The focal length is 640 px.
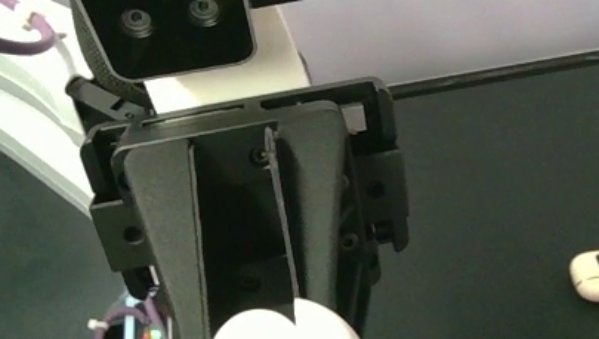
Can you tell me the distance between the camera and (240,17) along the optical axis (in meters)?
0.17

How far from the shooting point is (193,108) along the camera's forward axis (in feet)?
0.68

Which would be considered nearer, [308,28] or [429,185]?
[429,185]

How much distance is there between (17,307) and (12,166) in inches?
7.20

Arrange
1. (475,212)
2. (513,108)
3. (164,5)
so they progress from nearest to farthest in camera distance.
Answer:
(164,5), (475,212), (513,108)

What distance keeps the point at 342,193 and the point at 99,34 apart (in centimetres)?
7.5

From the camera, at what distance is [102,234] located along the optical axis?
0.680ft

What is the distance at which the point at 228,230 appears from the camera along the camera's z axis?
0.624 ft

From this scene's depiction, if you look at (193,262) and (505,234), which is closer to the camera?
(193,262)

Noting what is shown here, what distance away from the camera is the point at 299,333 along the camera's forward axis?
138mm

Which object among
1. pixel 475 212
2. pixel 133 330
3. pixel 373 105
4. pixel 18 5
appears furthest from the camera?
pixel 475 212

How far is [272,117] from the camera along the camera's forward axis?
0.19m

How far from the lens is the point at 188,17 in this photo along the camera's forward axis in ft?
0.55

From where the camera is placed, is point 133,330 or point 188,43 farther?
point 133,330

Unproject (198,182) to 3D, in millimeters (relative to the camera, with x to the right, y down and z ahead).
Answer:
(-28, 4, 187)

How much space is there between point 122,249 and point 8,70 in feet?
0.80

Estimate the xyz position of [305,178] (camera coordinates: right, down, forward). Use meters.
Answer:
(0.002, 0.002, 0.170)

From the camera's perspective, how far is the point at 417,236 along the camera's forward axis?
610 millimetres

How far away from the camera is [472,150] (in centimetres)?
67.2

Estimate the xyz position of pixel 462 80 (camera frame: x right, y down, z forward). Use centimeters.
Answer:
(19.4, -10.6, 74.6)

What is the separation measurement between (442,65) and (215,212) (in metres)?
0.67

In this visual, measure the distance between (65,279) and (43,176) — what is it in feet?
0.62

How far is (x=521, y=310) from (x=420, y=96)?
0.28m
